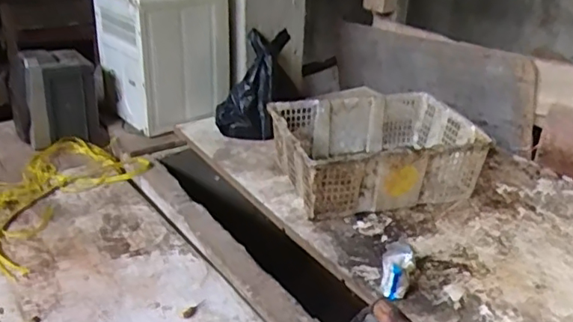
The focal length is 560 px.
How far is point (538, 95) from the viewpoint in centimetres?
156.8

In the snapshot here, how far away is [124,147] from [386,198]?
2.779 feet

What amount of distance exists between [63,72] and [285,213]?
806mm

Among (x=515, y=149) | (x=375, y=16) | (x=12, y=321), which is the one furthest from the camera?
(x=375, y=16)

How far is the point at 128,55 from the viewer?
175.4 centimetres

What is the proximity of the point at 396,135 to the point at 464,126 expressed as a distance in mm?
226

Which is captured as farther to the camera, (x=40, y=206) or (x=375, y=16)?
(x=375, y=16)

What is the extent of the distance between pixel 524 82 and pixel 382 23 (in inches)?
24.51

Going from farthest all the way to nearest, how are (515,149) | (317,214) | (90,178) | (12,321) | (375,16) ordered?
(375,16) > (515,149) > (90,178) > (317,214) > (12,321)

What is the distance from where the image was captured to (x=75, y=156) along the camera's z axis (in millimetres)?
1612

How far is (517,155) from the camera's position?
163.0 centimetres

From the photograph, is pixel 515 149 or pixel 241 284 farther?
pixel 515 149

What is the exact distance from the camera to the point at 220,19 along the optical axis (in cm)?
161.9

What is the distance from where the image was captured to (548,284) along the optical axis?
1.121 metres

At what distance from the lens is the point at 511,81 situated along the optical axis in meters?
1.628

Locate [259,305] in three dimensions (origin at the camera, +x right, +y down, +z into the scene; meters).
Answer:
(-0.051, 0.279, 1.086)

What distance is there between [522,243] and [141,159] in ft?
3.354

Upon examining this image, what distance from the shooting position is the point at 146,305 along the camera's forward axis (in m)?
1.072

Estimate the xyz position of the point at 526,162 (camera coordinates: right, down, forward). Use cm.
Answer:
(67.9, 0.5, 160.2)

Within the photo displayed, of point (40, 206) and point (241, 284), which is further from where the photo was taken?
point (40, 206)

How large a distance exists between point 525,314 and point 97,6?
1490mm

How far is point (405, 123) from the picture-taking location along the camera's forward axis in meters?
1.620

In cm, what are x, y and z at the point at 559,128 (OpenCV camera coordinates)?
(74.0, -8.8, 153.7)
